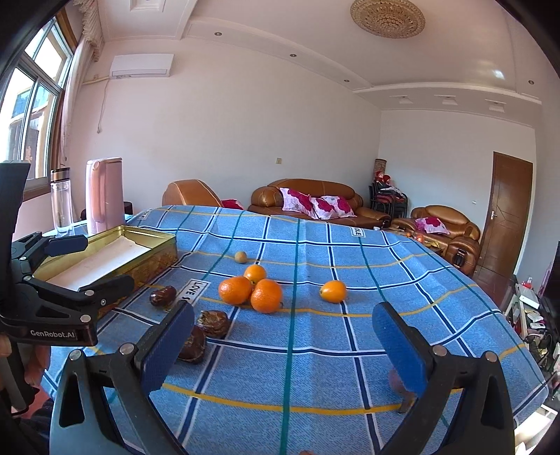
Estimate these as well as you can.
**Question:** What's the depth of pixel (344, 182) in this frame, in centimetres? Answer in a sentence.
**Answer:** Relative to the camera, pixel (344, 182) sits at a depth of 383 cm.

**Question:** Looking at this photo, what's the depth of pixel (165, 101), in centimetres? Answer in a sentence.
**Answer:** Seen from the camera, pixel (165, 101) lies at a depth of 189 cm.

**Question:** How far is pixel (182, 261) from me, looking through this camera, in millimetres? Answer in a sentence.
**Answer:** Relative to the camera, pixel (182, 261) sits at a depth of 402 mm.

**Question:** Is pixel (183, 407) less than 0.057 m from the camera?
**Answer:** no

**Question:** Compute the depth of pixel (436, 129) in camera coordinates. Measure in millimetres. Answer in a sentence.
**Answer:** Pixel (436, 129) is at a depth of 2937 mm.

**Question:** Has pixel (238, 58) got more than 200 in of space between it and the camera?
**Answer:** no

